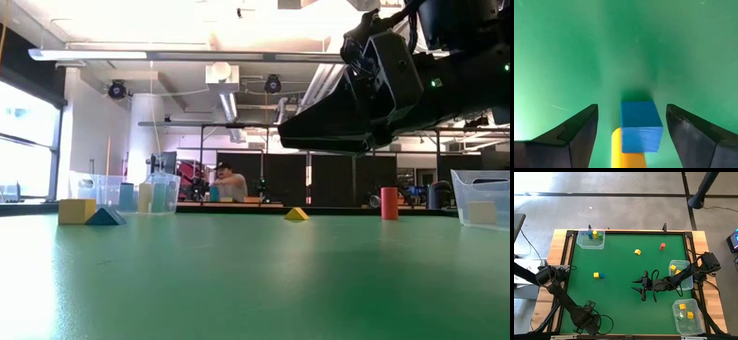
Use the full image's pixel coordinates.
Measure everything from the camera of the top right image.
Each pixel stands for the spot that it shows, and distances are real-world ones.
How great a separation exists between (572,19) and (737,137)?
0.357ft

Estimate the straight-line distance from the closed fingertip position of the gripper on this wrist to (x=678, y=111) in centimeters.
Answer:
3.1

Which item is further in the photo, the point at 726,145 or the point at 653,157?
the point at 653,157

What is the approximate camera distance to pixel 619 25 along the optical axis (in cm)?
10.1

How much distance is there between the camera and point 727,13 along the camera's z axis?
0.336 feet

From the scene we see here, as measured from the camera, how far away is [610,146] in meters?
0.165

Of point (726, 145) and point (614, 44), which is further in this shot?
point (614, 44)

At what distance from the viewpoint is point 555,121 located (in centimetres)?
14.1

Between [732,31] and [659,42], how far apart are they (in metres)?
0.051

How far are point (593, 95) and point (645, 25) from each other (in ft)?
0.228

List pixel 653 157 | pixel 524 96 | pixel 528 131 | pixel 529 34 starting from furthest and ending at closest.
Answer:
pixel 653 157 > pixel 528 131 > pixel 524 96 > pixel 529 34

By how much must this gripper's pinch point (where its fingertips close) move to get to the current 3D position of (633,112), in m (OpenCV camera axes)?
(0.000, 0.003, 0.009)

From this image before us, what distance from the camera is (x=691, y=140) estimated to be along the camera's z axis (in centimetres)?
7.7

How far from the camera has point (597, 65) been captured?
115 millimetres

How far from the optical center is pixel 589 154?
0.281ft

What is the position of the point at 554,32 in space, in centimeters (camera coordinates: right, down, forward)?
(-4.8, -3.5, 10.0)

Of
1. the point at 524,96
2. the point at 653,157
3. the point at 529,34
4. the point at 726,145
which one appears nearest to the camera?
the point at 726,145

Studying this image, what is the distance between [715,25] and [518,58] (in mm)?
142

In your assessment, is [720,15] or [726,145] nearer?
[726,145]

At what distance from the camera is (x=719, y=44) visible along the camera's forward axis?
4.46 inches

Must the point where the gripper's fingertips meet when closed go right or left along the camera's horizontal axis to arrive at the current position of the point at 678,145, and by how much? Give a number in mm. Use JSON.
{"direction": "right", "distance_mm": 25}

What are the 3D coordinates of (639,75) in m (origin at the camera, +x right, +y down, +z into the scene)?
(0.011, -0.007, 0.122)

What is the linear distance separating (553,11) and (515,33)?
0.101 ft

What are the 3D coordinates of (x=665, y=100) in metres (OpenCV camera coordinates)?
(0.035, 0.015, 0.137)

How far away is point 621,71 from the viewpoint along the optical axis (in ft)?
0.391

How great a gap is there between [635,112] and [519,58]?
0.315ft

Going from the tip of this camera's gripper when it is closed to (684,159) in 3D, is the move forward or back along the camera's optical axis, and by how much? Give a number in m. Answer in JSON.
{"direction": "back", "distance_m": 0.026}
